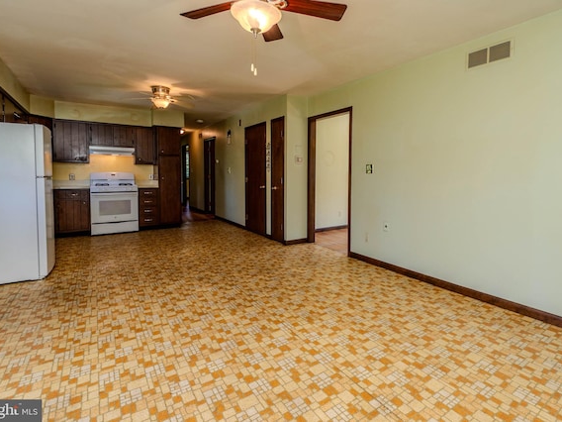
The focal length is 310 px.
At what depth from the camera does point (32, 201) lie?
3650mm

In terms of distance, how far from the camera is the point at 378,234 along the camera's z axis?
428cm

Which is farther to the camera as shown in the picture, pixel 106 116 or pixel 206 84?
pixel 106 116

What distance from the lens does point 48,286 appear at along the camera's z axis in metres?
3.52

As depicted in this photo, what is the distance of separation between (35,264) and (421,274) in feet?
14.9

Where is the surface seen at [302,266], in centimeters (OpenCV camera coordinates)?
(30, 77, 427)

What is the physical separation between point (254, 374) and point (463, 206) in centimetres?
269

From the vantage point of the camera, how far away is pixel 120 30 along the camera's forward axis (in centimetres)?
306

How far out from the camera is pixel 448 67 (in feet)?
10.9

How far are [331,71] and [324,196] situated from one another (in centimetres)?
330

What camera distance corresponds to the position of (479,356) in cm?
213

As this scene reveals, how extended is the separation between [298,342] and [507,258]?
217 centimetres

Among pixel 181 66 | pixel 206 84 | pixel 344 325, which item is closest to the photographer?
pixel 344 325

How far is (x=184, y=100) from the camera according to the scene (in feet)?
19.1

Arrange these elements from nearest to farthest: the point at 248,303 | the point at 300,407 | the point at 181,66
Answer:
the point at 300,407 < the point at 248,303 < the point at 181,66

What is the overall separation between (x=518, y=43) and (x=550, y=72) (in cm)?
41

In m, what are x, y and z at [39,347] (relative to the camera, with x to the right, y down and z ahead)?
(-1.74, 0.98, 2.29)

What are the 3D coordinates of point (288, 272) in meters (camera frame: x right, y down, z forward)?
(0.10, 0.80, 4.01)

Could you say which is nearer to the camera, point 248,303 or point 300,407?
point 300,407

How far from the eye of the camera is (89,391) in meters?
1.81

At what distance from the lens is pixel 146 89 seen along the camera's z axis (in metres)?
5.16

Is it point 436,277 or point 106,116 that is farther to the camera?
point 106,116

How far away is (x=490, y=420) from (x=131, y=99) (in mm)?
6578
